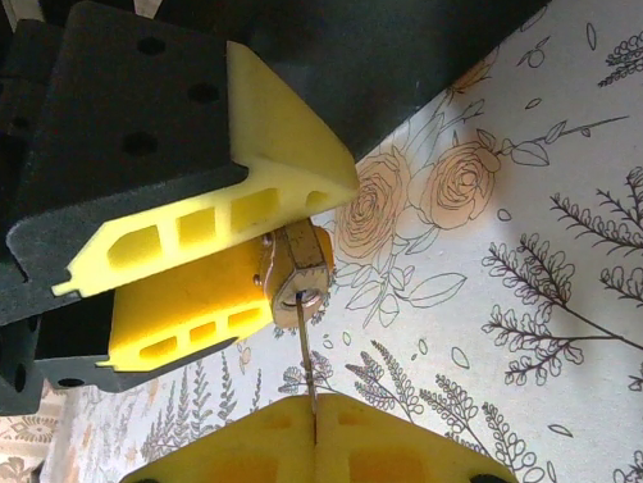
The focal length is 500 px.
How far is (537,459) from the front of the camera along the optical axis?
0.101m

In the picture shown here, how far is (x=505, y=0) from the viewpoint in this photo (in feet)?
0.436

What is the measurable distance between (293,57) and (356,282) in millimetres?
75

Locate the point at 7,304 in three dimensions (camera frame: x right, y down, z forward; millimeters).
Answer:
(-52, 10, 81)

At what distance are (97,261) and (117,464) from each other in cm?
30.6

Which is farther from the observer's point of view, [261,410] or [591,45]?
[591,45]

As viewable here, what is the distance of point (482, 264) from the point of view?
0.127 metres

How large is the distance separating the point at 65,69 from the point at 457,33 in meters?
0.104

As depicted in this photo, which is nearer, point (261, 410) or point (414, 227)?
point (261, 410)

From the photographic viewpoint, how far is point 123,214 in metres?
0.078

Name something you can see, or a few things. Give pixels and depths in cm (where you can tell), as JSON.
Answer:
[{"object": "thin silvery key", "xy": [305, 354]}, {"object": "tiny brass padlock", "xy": [299, 269], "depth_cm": 10.2}]

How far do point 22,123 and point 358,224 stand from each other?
11.4 centimetres

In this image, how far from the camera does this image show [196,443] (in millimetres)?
73

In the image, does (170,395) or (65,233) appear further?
(170,395)

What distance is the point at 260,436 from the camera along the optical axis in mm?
75

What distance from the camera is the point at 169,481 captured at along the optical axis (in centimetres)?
6.3

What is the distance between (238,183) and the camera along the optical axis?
0.088 meters

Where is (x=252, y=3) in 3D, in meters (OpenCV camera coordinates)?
(-0.019, -0.066, 0.137)
